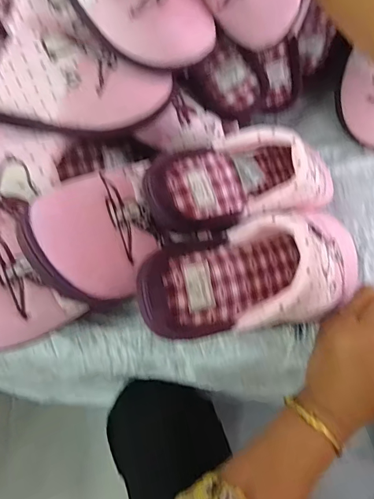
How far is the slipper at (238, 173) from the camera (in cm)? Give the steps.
Edges: (143, 198), (322, 159)
Real span across the view ≈ 17.0 cm
Span in pixels = sqrt((322 - 143)^2 + (198 - 159)^2) = 183 px
Focal length ≈ 390 px
Distance = focal length * real span / span in pixels = 390 * 17.0 / 183 = 36.2 cm
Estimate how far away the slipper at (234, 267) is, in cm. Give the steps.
Edges: (137, 291), (359, 257)
Real span across the view ≈ 18.9 cm
Span in pixels = sqrt((359 - 137)^2 + (291 - 257)^2) = 225 px
Distance = focal length * real span / span in pixels = 390 * 18.9 / 225 = 32.8 cm
